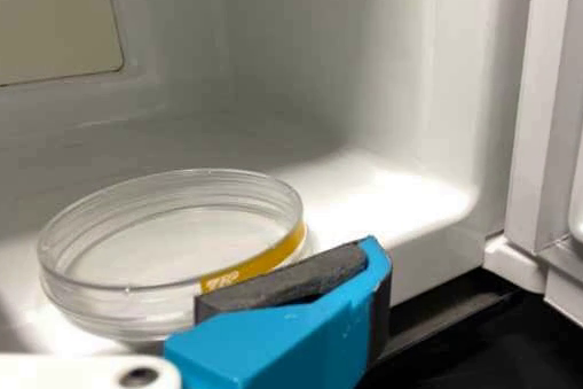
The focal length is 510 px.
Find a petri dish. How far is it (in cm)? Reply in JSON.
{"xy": [126, 256], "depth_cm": 19.6}
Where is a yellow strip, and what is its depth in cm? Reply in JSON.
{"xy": [277, 254], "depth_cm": 16.3}
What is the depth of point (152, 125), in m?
0.40
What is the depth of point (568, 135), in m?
0.19
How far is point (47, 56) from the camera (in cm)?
37.6
